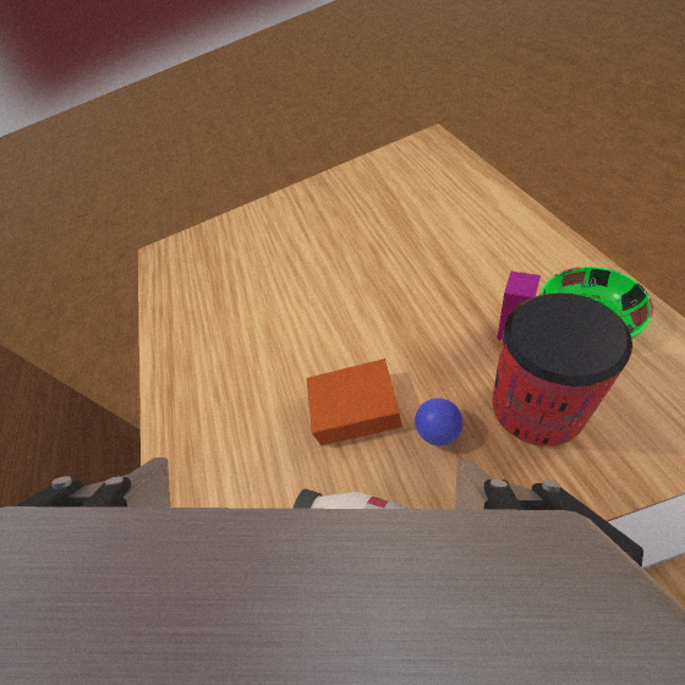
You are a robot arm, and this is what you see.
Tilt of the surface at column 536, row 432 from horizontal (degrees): 90
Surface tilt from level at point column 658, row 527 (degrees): 0
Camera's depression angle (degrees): 52
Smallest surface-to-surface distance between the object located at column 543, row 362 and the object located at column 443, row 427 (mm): 30
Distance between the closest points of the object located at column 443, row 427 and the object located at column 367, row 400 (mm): 13
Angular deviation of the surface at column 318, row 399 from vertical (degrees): 90
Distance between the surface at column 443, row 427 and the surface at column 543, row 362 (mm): 98
